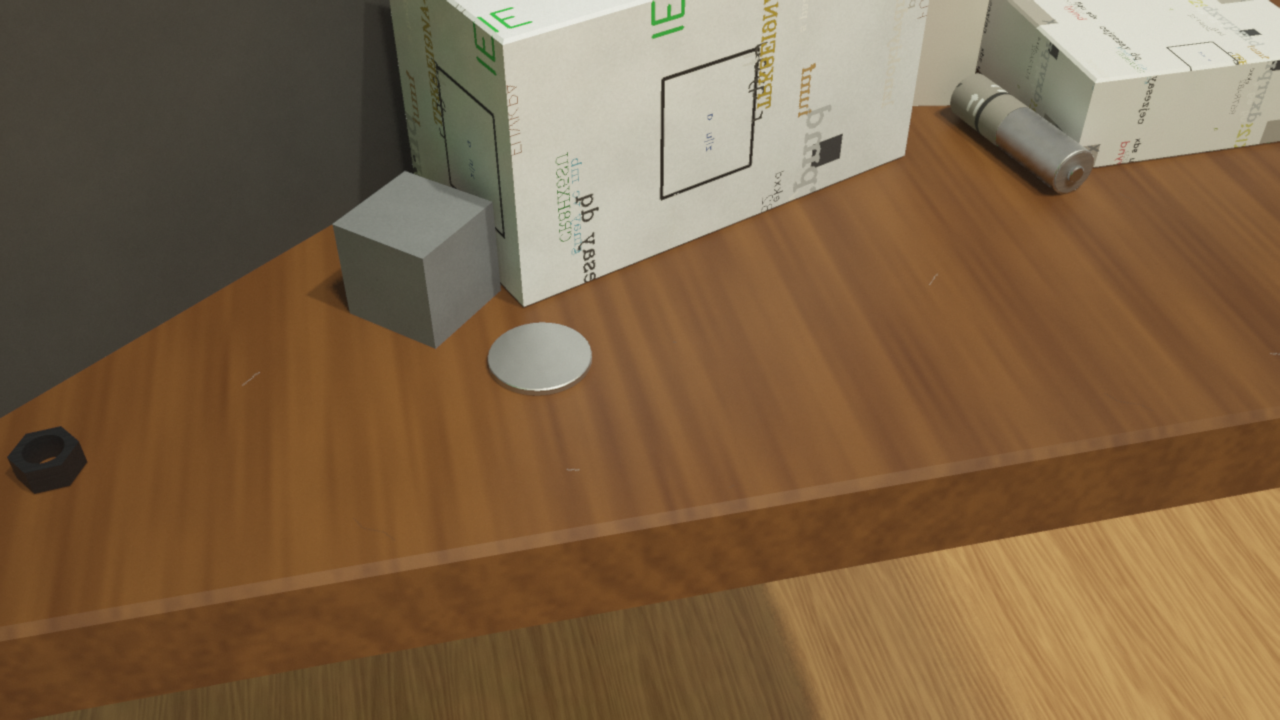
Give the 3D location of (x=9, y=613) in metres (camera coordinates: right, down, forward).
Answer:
(-0.125, 0.050, 0.245)

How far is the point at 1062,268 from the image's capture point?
1.085 feet

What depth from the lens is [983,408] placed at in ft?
0.950

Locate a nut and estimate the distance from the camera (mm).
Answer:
(43, 450), 276 mm

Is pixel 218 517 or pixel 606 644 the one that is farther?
pixel 606 644

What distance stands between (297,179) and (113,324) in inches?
2.40

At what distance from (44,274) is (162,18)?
0.064 m

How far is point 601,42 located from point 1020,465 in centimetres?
13.5

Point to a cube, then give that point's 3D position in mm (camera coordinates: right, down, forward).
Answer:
(418, 258), at (-52, -24, 289)

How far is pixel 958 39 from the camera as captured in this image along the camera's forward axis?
382mm

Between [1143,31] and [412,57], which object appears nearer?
[412,57]

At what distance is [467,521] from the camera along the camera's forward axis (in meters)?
0.263

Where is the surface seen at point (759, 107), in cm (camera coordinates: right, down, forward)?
(3.1, -6.6, 32.6)

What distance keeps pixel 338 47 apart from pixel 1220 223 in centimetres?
24.6

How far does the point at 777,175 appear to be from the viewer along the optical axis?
0.345 meters

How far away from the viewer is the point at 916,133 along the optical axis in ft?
1.259

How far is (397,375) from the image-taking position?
0.980 feet

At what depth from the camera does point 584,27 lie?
280 millimetres
